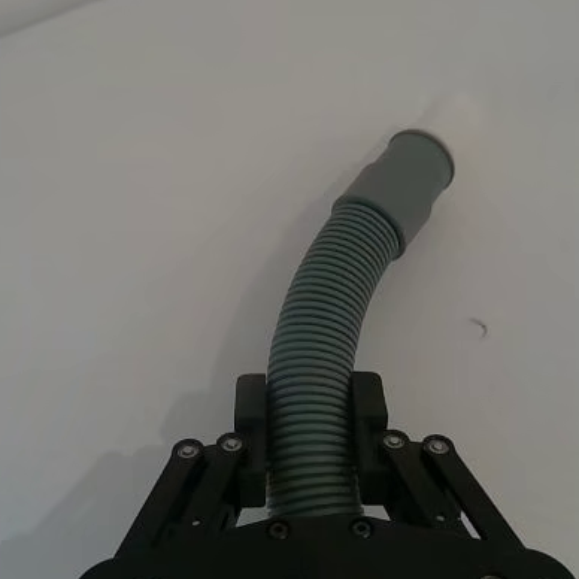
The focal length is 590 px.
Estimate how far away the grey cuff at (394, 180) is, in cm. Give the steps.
Real size ≈ 2.5 cm
Opposite edges: (373, 161), (430, 212)
Apparent size = √((430 - 373)² + (212 - 161)²) = 76 px
Depth = focal length · real size / apparent size = 590 · 2.5 / 76 = 19.4 cm
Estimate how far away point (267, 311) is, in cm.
21.3
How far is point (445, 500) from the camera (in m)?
0.12
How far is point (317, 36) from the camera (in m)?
0.27
